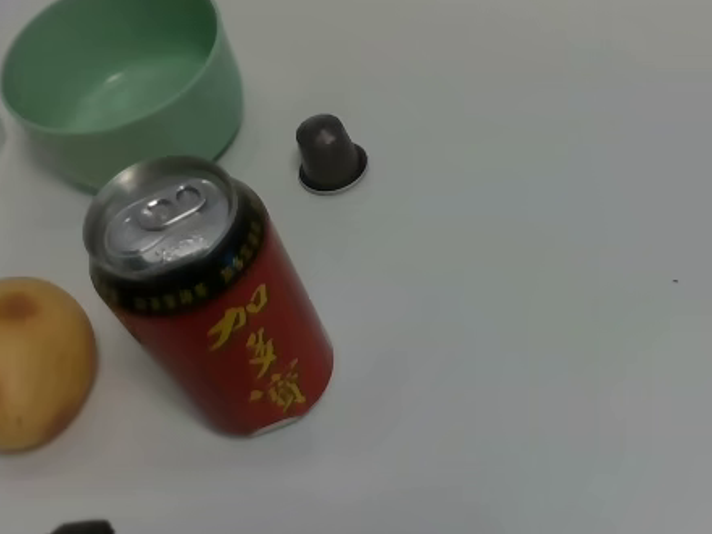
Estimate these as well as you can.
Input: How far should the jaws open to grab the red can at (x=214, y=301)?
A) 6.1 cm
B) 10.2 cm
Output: A
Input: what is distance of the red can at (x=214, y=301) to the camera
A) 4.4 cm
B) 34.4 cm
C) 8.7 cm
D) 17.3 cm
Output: B
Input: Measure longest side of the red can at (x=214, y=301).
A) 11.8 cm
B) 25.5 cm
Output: A
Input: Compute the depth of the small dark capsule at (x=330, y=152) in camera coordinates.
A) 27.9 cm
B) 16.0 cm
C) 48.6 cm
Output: C
